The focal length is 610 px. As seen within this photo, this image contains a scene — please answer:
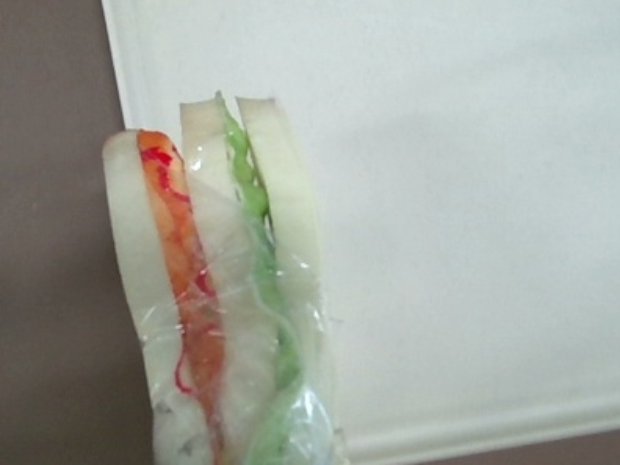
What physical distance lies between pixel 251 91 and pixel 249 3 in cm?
3.7

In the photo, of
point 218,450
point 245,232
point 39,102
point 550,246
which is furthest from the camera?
point 550,246

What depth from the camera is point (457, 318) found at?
297 mm

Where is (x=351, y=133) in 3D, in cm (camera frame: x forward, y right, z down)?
(27.9, 1.9, -4.5)

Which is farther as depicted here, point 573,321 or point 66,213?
point 573,321

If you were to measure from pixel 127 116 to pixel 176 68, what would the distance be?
0.099 feet

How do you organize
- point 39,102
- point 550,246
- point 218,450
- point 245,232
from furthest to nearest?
point 550,246 → point 39,102 → point 245,232 → point 218,450

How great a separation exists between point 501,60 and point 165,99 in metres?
0.154

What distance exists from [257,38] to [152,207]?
0.148m

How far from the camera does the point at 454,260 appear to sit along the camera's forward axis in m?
0.292

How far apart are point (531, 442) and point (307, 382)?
0.230m

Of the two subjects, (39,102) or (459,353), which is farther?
(459,353)

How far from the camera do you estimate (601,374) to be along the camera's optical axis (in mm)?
309

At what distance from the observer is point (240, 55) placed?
27.0 centimetres

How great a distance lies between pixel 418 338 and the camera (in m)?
0.296

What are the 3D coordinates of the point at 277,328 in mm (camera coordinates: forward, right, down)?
(130, -7, 21)

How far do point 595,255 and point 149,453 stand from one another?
24.0 cm

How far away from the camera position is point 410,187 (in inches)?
11.23

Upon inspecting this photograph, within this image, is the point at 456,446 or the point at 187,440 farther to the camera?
the point at 456,446

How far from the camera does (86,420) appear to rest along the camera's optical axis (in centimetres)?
29.0

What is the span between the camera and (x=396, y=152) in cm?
28.2

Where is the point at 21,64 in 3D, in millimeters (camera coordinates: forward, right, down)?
(264, -126, -73)

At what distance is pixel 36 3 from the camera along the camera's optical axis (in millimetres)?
261
